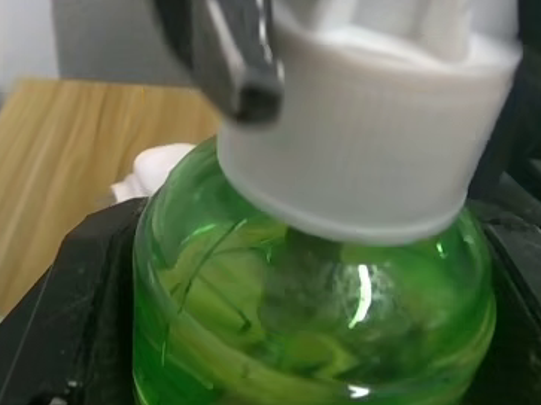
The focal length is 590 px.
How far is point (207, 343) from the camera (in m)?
0.063
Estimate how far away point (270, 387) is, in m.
0.062
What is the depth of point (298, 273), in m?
0.061
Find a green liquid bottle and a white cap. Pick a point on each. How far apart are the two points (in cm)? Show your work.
Green liquid bottle: at (374, 353), depth ~ 6.2 cm
White cap: at (397, 88), depth ~ 5.1 cm
Gap across the image ~ 2.7 cm
Depth gap = 6.2 - 5.1 = 1.1 cm
Distance = sqrt(gap across the image**2 + depth gap**2) = sqrt(2.7**2 + 1.1**2) = 2.9 cm
